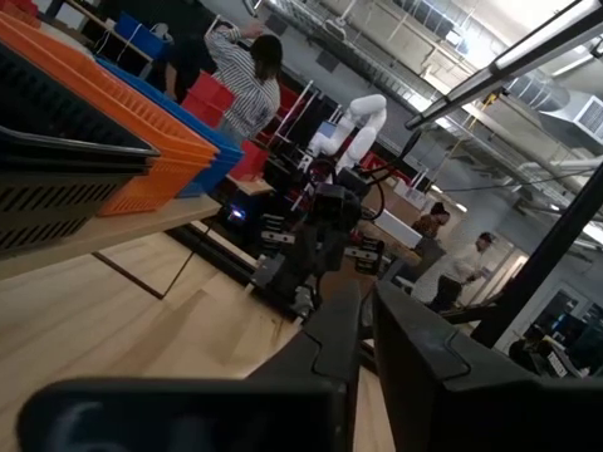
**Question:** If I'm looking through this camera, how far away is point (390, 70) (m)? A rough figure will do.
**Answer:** 4.8 m

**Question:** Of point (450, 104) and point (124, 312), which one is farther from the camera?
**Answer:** point (450, 104)

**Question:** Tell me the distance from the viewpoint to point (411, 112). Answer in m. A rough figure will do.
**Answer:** 4.8 m

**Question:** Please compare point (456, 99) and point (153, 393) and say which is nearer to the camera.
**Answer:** point (153, 393)

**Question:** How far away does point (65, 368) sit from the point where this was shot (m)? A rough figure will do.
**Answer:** 0.4 m

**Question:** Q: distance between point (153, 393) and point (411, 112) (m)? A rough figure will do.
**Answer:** 5.2 m

